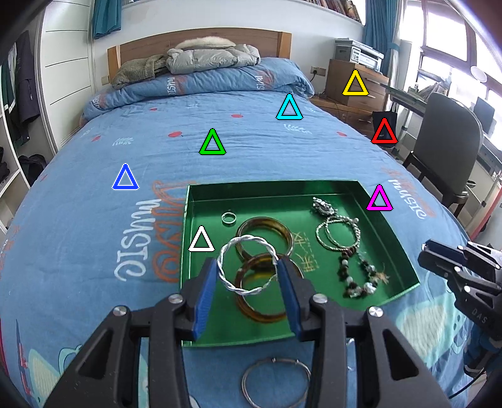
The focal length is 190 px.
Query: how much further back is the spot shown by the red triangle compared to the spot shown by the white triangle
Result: ~1.03 metres
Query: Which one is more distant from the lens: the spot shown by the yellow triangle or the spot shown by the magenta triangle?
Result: the spot shown by the yellow triangle
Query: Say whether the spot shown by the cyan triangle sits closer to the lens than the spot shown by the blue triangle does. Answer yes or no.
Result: no
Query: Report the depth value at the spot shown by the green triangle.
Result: ~0.47 metres
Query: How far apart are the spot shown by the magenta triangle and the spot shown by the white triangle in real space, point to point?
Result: ~0.37 metres
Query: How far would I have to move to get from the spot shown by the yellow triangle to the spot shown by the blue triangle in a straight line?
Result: ~1.78 metres
